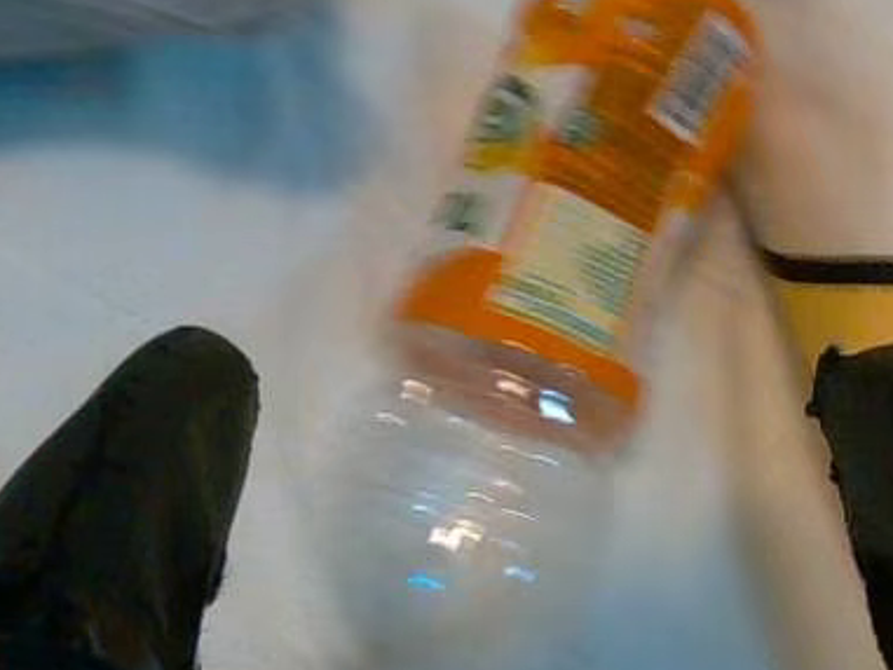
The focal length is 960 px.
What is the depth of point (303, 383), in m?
0.20
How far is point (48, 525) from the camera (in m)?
0.07
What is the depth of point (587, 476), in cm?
19.4
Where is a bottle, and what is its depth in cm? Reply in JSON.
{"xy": [467, 490], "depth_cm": 18.9}
